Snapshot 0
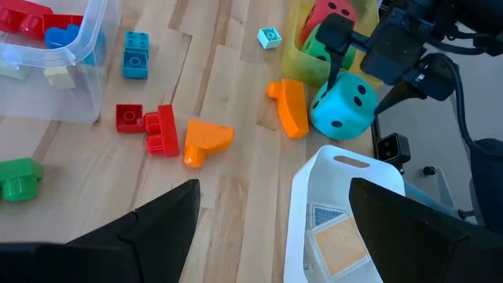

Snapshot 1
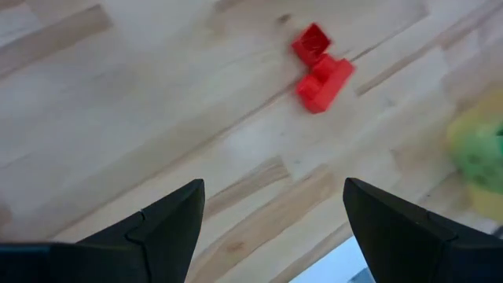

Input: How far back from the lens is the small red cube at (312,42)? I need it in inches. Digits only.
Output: 11.0
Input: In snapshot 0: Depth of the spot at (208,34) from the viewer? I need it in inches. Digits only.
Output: 17.8
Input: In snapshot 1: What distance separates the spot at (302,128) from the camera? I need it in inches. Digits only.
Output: 12.0
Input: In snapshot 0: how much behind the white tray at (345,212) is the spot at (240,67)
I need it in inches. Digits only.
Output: 3.2
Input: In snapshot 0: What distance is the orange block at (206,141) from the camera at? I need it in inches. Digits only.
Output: 13.2
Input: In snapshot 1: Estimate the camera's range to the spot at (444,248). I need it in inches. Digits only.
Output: 2.3
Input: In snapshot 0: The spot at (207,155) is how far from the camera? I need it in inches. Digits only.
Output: 14.1
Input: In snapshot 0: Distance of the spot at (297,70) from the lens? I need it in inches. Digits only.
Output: 17.7
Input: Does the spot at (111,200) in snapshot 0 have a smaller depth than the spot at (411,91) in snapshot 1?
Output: Yes
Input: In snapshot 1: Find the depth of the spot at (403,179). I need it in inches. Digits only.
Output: 14.0
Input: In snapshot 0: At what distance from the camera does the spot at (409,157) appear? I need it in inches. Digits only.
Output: 16.3
